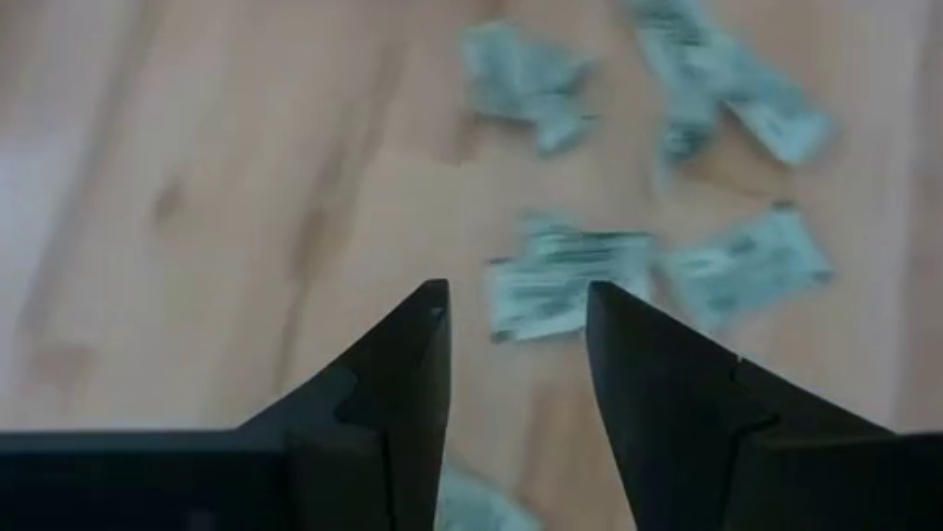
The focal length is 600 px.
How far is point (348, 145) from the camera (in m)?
0.261
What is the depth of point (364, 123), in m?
0.263
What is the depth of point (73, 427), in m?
0.242
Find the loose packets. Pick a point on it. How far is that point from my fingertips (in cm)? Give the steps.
Where the fingertips would meet: at (521, 307), depth ≈ 11.0 cm
Loose packets: at (568, 275), depth ≈ 23.5 cm
Forward = object depth − fingertip depth = 23.5 − 11.0 = 12.5 cm
Right of the fingertips ≈ 3.0 cm
Down from the fingertips ≈ 1.0 cm
Distance = √(forward² + right² + down²) = √(12.5² + 3.0² + 1.0²) = 12.9 cm
